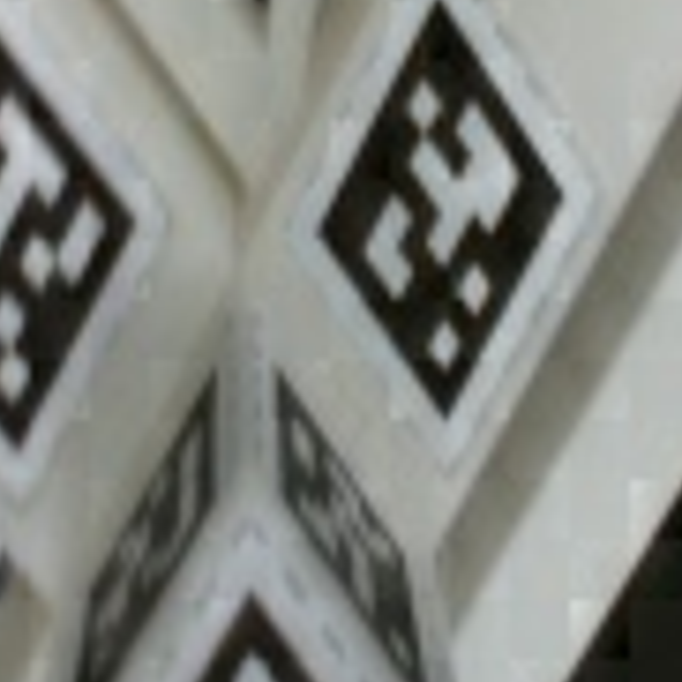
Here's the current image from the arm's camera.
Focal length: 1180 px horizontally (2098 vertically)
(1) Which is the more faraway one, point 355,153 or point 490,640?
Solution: Point 490,640
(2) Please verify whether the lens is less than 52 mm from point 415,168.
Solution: No
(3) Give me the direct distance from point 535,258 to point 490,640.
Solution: 98 mm
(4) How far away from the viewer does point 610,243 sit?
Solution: 229 mm
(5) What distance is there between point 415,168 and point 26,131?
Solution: 40 mm
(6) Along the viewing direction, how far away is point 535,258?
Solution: 129 mm
